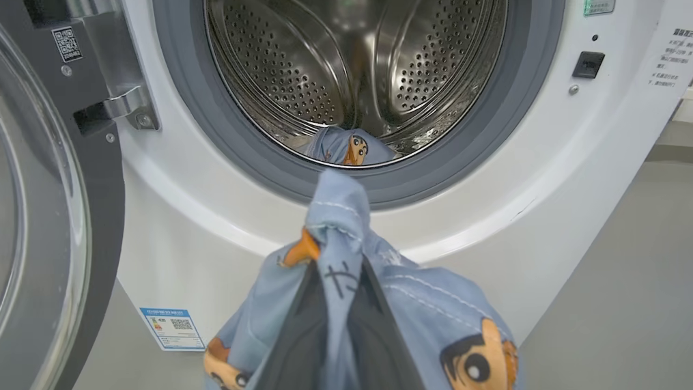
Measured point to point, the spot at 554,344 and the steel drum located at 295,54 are 64.6 centimetres apart.
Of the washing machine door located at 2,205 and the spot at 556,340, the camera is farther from the spot at 556,340.
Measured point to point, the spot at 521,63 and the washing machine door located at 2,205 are 36.1 centimetres apart.
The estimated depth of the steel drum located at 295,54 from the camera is 55.7 centimetres.
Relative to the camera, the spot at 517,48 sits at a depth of 27.1 centimetres.
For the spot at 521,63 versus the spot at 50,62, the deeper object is the spot at 521,63.
